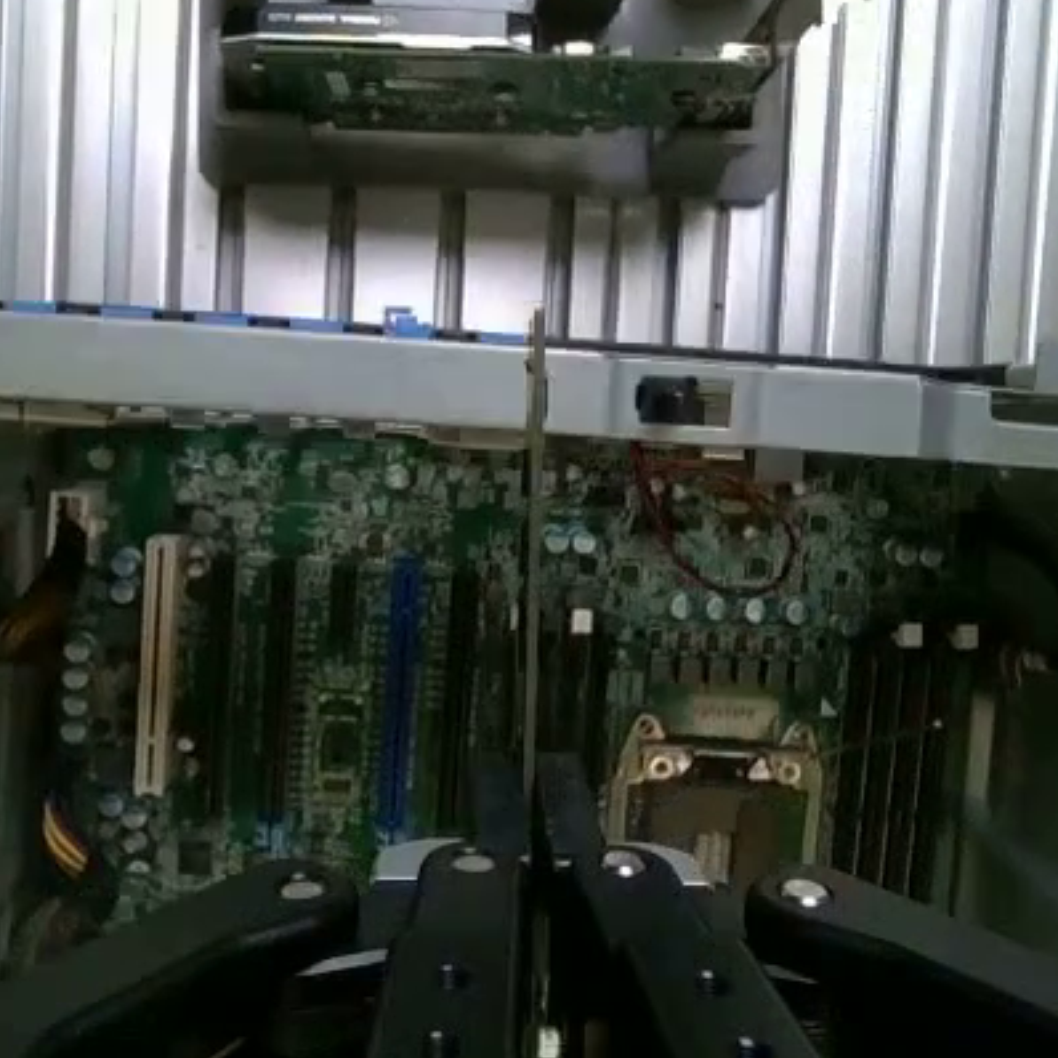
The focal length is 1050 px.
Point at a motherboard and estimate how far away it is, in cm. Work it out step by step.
Position in the image: (293, 657)
Edge pixels: (58, 672), (850, 664)
Span in pixels = sqrt((850 - 58)**2 + (672 - 664)**2) = 792 px
Real span ~ 27.5 cm
Depth = focal length * real span / span in pixels = 1050 * 27.5 / 792 = 36.5 cm
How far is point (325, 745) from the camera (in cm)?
36.3
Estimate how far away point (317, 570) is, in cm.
36.0
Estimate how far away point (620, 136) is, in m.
0.368
